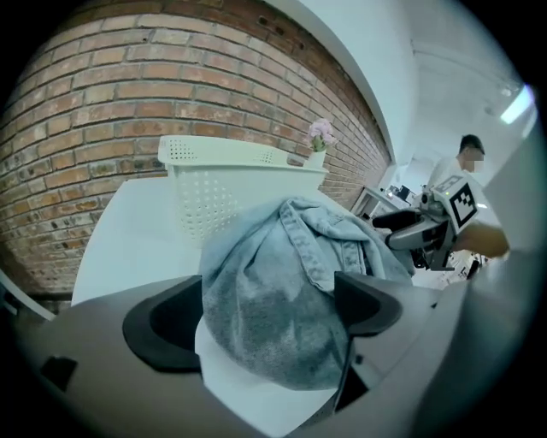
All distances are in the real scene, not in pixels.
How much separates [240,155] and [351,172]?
121.8cm

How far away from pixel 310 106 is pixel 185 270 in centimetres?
76.2

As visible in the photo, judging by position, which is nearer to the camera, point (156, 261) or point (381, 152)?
point (156, 261)

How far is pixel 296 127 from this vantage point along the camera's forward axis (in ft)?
1.756

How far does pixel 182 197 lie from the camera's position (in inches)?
4.96

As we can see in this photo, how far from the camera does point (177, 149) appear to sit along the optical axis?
251 millimetres

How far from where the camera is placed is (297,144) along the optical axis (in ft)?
1.955

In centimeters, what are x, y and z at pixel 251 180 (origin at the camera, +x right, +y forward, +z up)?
(-2.6, 17.0, 4.9)

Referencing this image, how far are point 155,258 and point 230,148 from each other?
13.00 inches

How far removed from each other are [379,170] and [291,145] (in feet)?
7.001

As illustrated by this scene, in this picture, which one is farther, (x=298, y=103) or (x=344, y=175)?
(x=344, y=175)

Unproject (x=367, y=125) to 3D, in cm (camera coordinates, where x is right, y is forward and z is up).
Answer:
(83.6, 82.7, 79.5)

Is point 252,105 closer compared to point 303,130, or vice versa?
point 252,105

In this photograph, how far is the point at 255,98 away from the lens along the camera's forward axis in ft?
1.215

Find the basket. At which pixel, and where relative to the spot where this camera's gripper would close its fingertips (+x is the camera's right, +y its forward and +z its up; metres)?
(231, 185), offset (-0.058, 0.044, 0.092)

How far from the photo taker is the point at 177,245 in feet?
0.575

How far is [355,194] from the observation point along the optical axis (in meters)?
1.621

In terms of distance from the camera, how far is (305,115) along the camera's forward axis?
1.695 ft

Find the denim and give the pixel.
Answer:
(282, 291)
